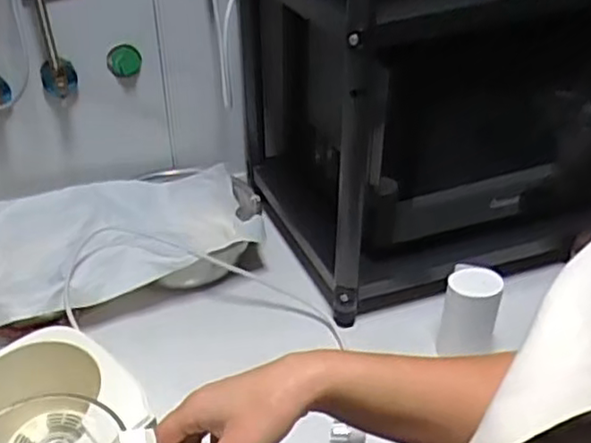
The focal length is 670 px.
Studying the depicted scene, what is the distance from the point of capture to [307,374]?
44.7cm

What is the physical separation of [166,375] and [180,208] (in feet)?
0.864

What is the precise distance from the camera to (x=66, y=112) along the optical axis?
3.216 feet

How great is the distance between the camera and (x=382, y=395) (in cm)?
44.8

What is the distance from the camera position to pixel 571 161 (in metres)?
0.992

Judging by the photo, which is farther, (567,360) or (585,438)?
(567,360)

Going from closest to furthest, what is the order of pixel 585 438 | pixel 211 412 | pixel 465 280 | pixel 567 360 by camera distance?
pixel 585 438 < pixel 567 360 < pixel 211 412 < pixel 465 280

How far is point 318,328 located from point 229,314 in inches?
5.03

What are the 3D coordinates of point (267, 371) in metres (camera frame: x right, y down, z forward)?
(-0.020, 0.103, 0.458)

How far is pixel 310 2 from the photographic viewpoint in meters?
0.776

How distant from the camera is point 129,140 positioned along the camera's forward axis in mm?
1116

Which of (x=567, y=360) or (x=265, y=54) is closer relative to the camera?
(x=567, y=360)

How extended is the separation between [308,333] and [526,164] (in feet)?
1.520

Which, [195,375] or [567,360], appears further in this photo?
[195,375]

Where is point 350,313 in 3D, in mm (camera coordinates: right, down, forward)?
(68, 124, 917)

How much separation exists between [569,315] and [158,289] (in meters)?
0.701

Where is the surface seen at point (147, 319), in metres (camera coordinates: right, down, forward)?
(-0.215, 0.141, 0.942)

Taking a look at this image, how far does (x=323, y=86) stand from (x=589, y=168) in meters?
0.364

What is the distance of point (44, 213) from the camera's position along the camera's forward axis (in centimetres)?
98.7

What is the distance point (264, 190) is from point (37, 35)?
0.437m

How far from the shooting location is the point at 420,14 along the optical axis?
28.03 inches

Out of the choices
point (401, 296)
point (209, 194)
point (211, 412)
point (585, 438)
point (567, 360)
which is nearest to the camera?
point (585, 438)

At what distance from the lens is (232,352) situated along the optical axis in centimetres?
98.4
